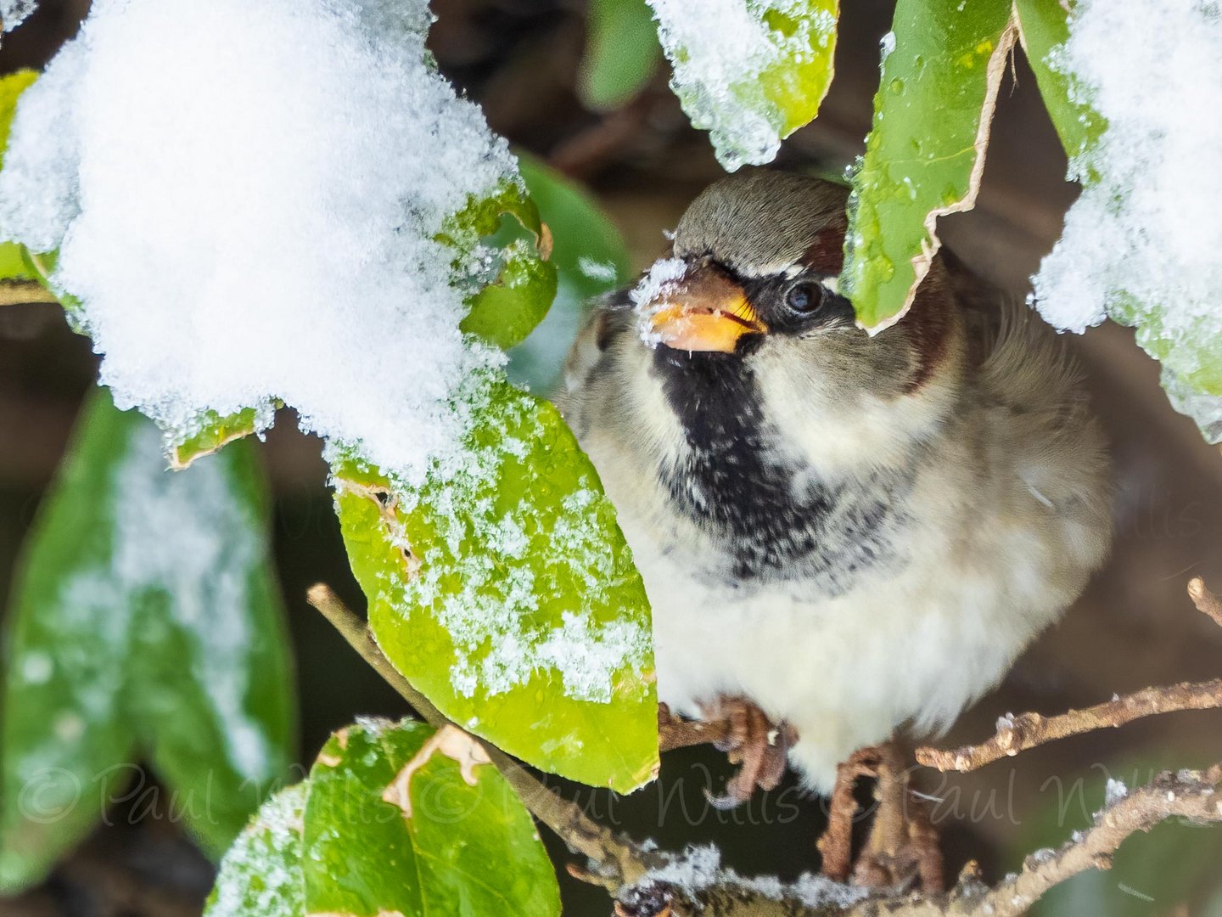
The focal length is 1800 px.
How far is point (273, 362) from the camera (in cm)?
19.2
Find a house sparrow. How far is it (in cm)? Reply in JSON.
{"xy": [835, 478], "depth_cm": 24.8}
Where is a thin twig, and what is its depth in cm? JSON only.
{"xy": [525, 786], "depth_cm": 22.5}
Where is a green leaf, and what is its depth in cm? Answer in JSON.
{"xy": [513, 592], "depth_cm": 19.5}
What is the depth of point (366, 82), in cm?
19.8
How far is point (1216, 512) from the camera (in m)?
0.29
